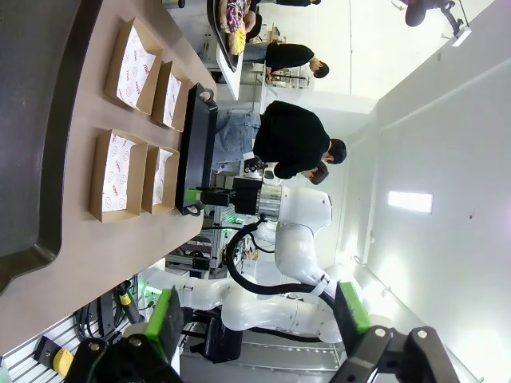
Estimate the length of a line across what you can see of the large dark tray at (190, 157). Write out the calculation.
Real size ≈ 40.7 cm
Opposite edges: (189, 213), (203, 88)
Size in pixels = √((203 - 189)² + (213 - 88)²) = 126 px
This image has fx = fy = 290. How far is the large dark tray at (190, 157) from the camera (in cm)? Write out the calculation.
Depth = focal length × real size / size in pixels = 290 × 40.7 / 126 = 93.7 cm
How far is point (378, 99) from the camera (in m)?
4.516
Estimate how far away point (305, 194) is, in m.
0.671
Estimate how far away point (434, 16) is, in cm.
371.2
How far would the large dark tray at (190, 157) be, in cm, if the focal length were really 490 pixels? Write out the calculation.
Depth = focal length × real size / size in pixels = 490 × 40.7 / 126 = 158.3 cm
